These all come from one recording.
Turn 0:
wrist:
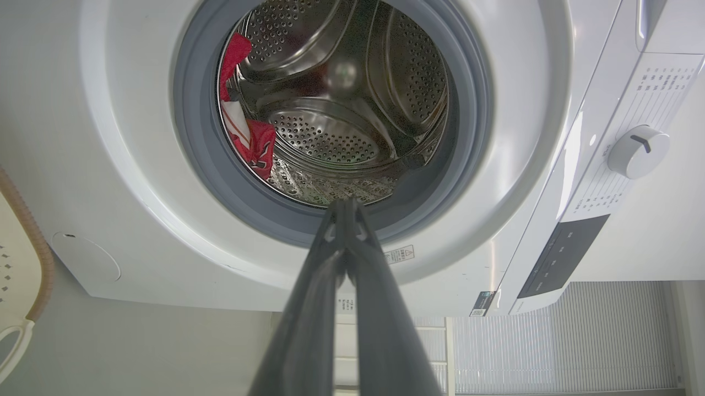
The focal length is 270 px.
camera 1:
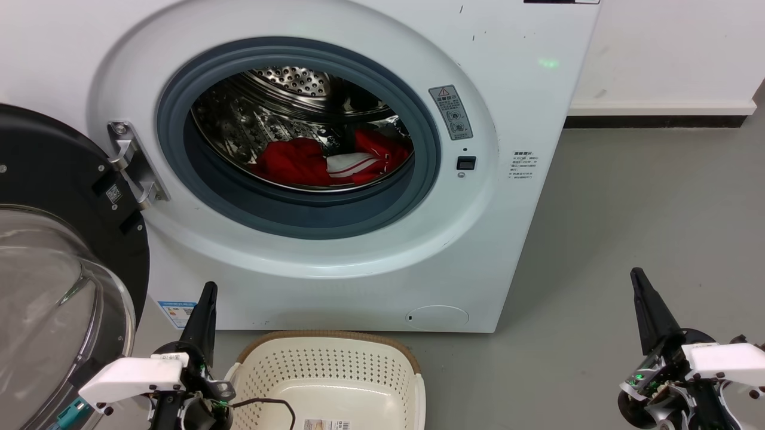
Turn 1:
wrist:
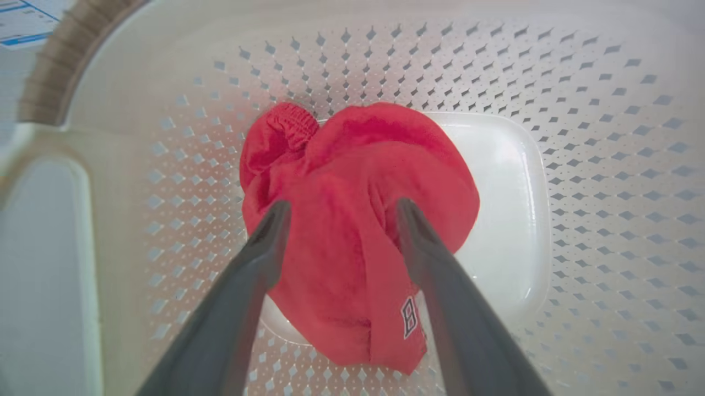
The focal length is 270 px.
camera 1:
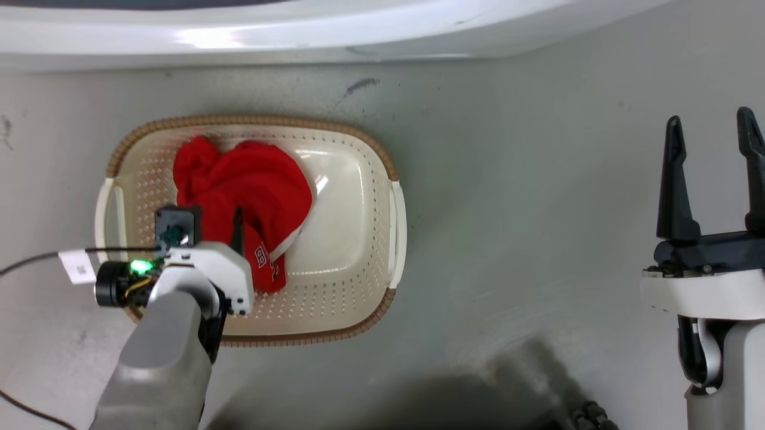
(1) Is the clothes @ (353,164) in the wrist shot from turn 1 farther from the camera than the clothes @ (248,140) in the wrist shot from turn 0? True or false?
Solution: False
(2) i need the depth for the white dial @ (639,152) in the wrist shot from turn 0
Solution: Approximately 272 mm
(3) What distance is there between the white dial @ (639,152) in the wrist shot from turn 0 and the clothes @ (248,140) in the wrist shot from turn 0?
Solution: Approximately 542 mm
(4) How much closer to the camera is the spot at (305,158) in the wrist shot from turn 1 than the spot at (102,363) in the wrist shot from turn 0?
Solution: 337 mm
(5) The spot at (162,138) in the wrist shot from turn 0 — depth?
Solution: Approximately 322 mm
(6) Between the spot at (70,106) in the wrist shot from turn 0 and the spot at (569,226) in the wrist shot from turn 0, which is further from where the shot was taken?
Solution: The spot at (569,226) in the wrist shot from turn 0
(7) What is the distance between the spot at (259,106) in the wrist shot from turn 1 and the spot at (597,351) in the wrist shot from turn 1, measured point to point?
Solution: Approximately 284 mm
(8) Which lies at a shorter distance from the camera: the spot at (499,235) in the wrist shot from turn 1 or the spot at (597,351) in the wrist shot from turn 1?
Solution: The spot at (597,351) in the wrist shot from turn 1
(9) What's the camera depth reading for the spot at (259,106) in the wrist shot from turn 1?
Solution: Approximately 185 mm
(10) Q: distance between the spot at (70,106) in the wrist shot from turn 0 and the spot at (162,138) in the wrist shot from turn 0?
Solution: Approximately 92 mm
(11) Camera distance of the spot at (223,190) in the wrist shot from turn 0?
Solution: Approximately 355 mm
